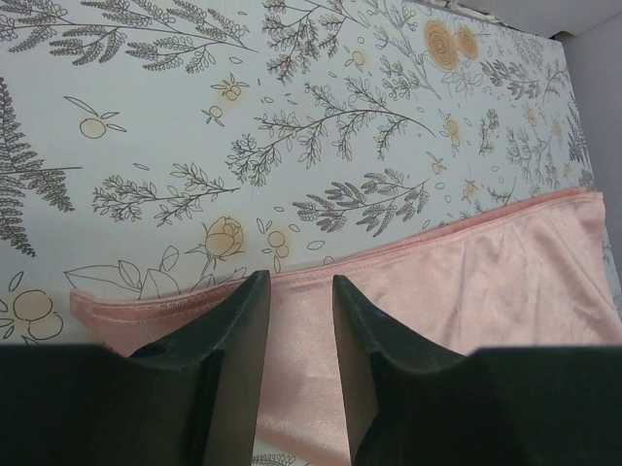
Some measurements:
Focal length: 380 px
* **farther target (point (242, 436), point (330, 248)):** Point (330, 248)
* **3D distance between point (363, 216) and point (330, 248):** 3.1 cm
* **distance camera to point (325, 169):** 20.4 cm
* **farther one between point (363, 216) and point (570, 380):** Point (363, 216)
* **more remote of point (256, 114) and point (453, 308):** Point (453, 308)
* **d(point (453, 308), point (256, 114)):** 17.2 cm
